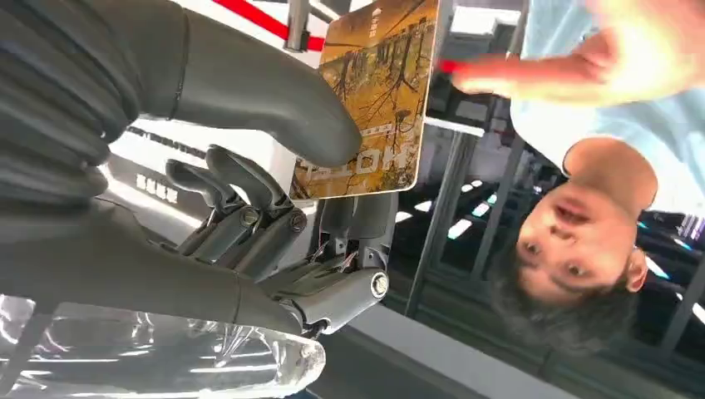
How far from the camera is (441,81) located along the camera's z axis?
3.283 ft

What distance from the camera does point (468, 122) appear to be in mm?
896
